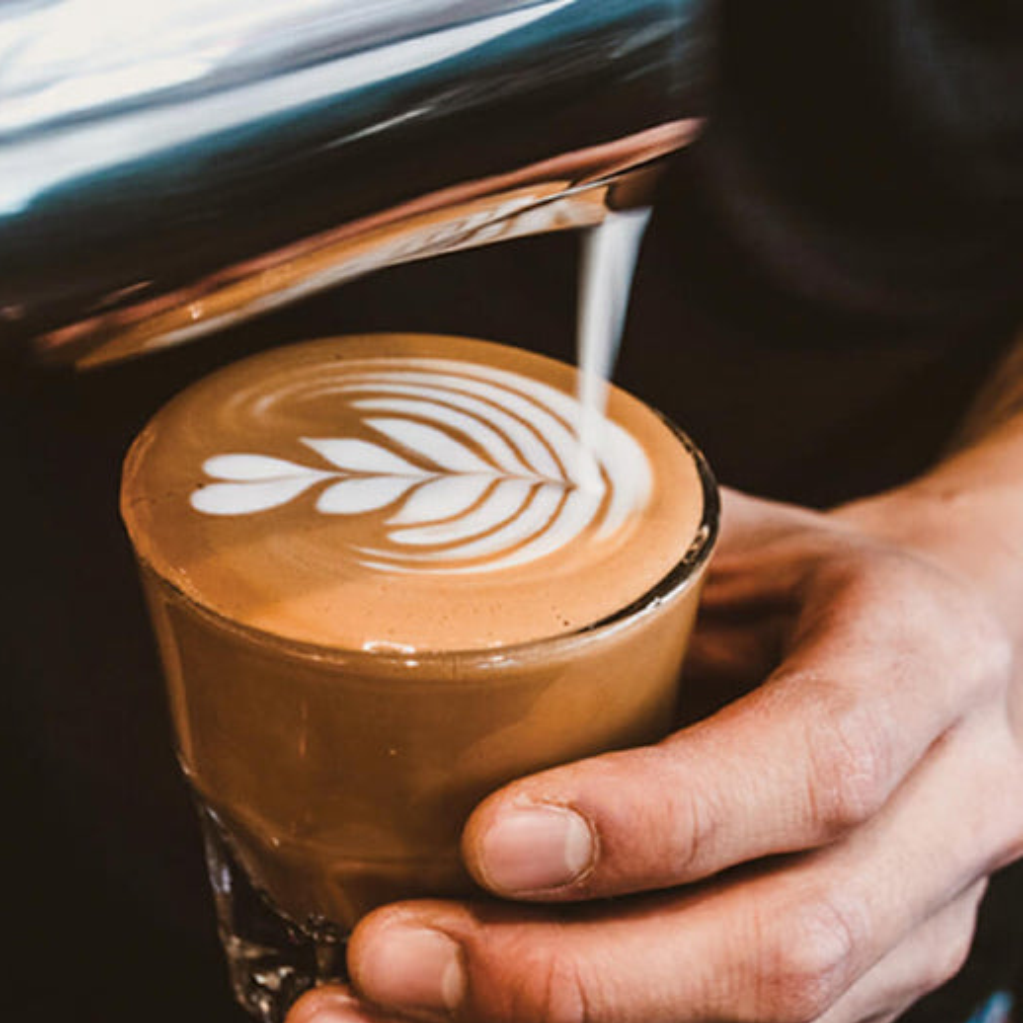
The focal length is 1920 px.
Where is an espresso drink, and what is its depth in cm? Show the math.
Pixel: (401, 603)
Endpoints: (212, 869), (573, 372)
Size in the image = √((573 − 212)² + (869 − 372)²) = 614 px
True size ≈ 8.5 cm
Distance = focal length × true size ÷ size in the image = 1920 × 8.5 ÷ 614 = 26.6 cm
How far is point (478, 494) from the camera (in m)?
0.28
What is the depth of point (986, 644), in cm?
29.5
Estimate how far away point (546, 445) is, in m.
0.29
